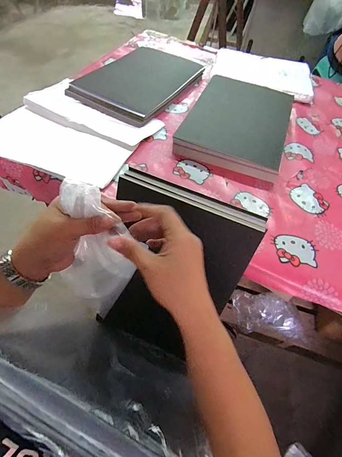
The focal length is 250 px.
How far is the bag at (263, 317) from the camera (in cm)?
95.1
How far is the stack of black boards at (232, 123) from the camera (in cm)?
68.8
